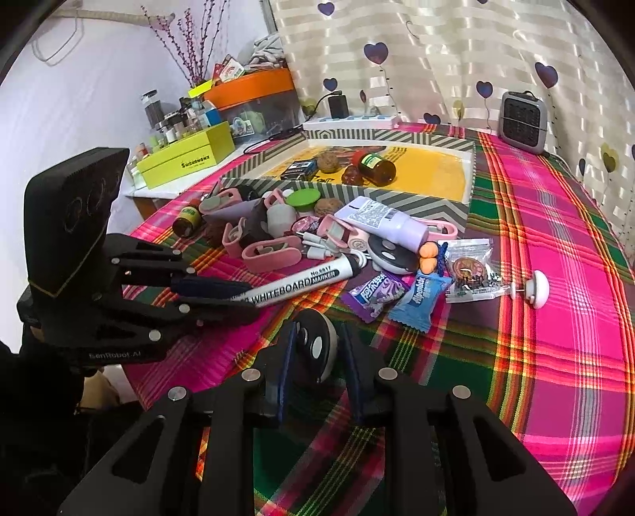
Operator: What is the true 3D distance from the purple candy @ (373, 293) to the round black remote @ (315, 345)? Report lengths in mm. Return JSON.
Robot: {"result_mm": 58}
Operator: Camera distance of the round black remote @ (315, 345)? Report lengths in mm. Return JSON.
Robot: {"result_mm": 109}
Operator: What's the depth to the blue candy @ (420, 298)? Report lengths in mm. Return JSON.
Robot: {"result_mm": 138}
